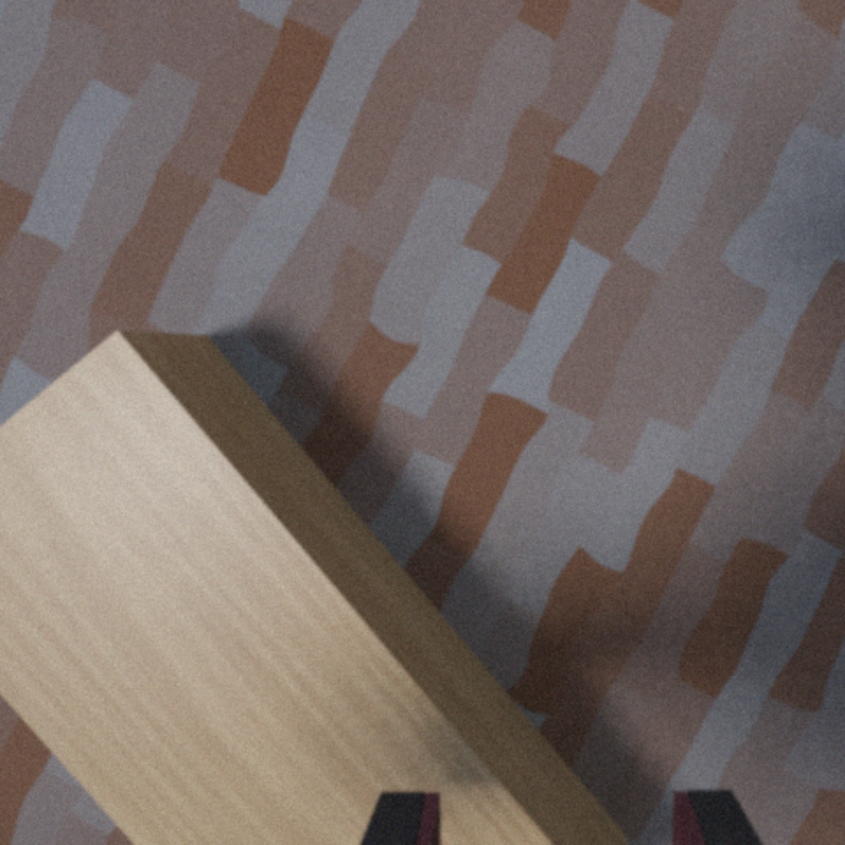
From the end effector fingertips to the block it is 55 mm.
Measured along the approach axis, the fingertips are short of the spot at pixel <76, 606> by 21 mm.
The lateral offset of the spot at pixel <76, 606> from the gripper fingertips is 66 mm left.
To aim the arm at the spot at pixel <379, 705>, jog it 24 mm left and 8 mm up.
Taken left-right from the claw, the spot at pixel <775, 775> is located 44 mm right.
